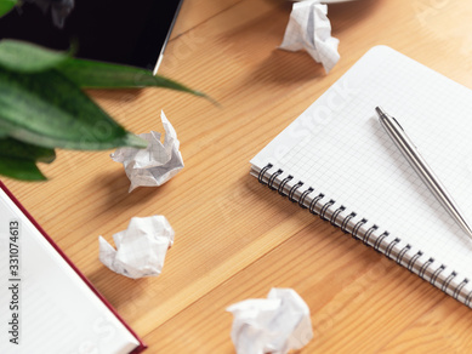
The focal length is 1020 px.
How much larger is the depth of the silver ballpoint pen seen at column 422, row 170 than that of the green leaf seen at column 117, row 76 in meters?
0.175 m.

Along the viewing direction, how far away is the white crumpled paper seen at column 152, row 158 in meters?
0.762 m.

Which one is deeper in the image, pixel column 22, row 90 or the white spiral binding?
The white spiral binding.

